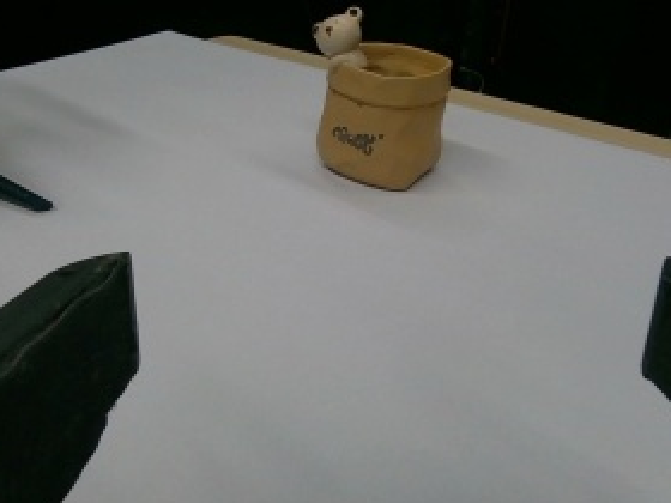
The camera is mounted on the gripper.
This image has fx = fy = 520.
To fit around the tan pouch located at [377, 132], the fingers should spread 7.6 cm.
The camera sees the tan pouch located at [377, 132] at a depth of 32.4 cm.
